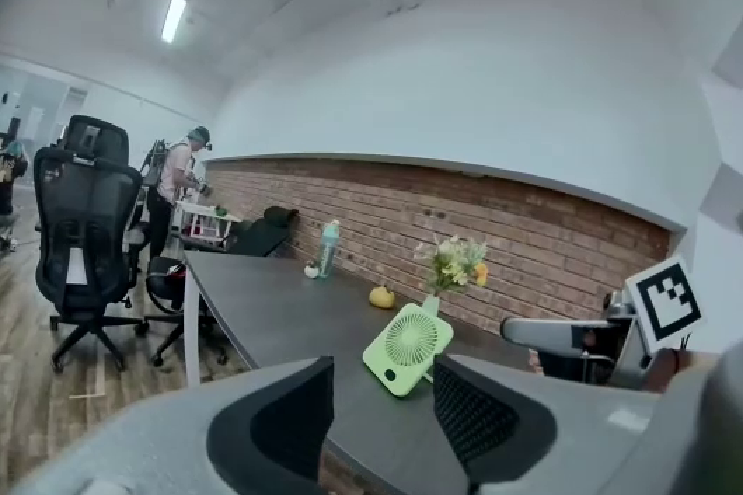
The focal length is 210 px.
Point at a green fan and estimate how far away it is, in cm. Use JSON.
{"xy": [400, 355], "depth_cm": 38.6}
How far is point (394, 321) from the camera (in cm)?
45.1
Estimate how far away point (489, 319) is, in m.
0.869
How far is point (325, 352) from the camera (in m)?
0.410
